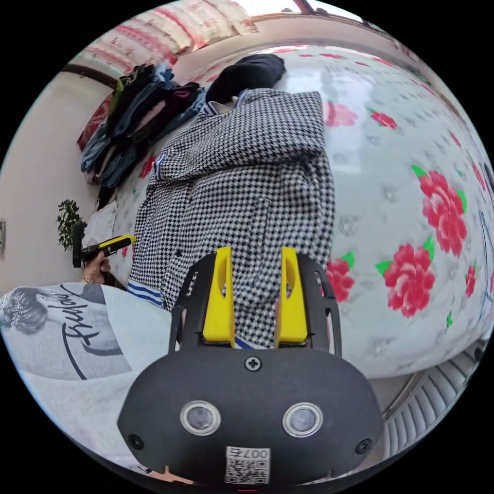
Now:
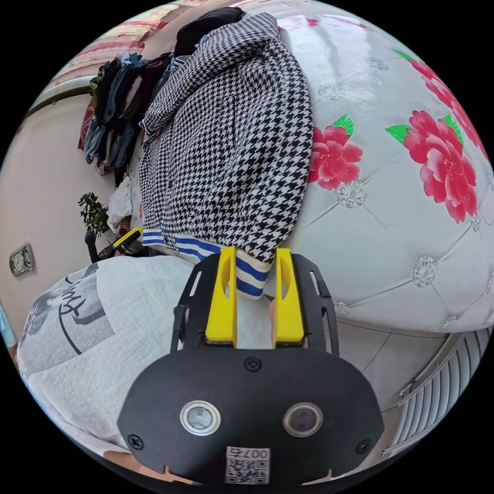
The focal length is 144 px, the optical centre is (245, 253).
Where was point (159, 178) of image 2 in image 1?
[165, 240]
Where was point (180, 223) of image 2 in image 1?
hidden
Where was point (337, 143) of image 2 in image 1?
[340, 276]
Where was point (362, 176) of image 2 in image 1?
[349, 300]
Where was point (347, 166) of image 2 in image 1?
[342, 293]
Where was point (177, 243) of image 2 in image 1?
hidden
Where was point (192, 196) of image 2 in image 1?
hidden
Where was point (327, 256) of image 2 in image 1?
hidden
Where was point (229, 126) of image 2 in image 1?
[260, 233]
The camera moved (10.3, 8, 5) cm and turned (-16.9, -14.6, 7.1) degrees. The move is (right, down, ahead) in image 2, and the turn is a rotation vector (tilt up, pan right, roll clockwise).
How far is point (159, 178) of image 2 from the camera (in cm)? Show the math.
In image 1: (165, 240)
Lens distortion: too large to triangulate
Depth by eye ≈ 31.2 cm
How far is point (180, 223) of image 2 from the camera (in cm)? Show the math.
In image 1: hidden, so can't triangulate
Depth by eye ≈ 26.4 cm
